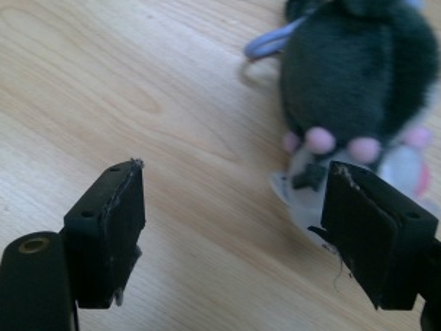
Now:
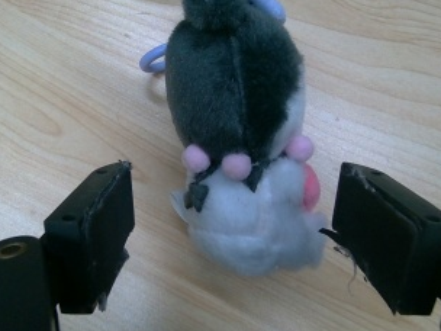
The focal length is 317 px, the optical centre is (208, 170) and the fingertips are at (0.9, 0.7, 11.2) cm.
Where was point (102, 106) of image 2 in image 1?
[199, 88]
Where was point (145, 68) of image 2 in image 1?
[248, 54]
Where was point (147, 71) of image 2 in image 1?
[246, 57]
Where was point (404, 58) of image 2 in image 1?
out of view
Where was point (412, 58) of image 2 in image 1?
out of view
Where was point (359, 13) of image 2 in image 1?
out of view
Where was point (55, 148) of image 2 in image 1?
[153, 126]
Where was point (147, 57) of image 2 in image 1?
[255, 42]
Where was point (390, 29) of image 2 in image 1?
out of view
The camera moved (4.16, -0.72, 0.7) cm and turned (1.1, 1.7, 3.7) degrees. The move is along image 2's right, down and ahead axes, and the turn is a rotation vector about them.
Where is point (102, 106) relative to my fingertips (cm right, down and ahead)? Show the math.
Same point in image 1: (199, 88)
Lens distortion: small
With the camera's turn undone = (199, 88) rotated by (-1.1, -1.7, -3.7) degrees = (185, 95)
Disparity in x = 185 − 102 = 83 px
Pixels from centre = 185 − 208 = -23 px
Depth = (focal length × move right − pixels from centre × move ahead) / disparity = (317 × 4.16 − (-23) × 0.7) / 83 = (1318.72 − (-16.1)) / 83 = 1334.82 / 83 = 16.1 cm
Right of the camera = (x − centre x) × depth / focal length = (102 − 208) × 16.1 / 317 = -5.4 cm
Down from the camera = (y − centre y) × depth / focal length = (106 − 170) × 16.1 / 317 = -3.3 cm
From the fingertips = (right, down, depth) − fingertips = (-5.4, -3.3, 16.1) − (0.9, 0.7, 11.2) = (-6.3, -4.0, 4.9) cm
If I closed now, would that point be between the fingertips? no
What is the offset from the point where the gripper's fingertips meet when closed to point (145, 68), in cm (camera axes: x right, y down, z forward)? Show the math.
Same point in image 1: (248, 54)
Lens distortion: small
With the camera's turn undone = (248, 54) rotated by (-1.1, -1.7, -3.7) degrees = (231, 59)
Disparity in x = 231 − 145 = 86 px
Pixels from centre = 231 − 208 = 23 px
Depth = (focal length × move right − pixels from centre × move ahead) / disparity = (317 × 4.16 − 23 × 0.7) / 86 = (1318.72 − 16.1) / 86 = 1302.62 / 86 = 15.1 cm
Right of the camera = (x − centre x) × depth / focal length = (145 − 208) × 15.1 / 317 = -3.0 cm
Down from the camera = (y − centre y) × depth / focal length = (68 − 170) × 15.1 / 317 = -4.9 cm
From the fingertips = (right, down, depth) − fingertips = (-3.0, -4.9, 15.1) − (0.9, 0.7, 11.2) = (-3.9, -5.6, 3.9) cm
If I closed now, would that point be between the fingertips? no
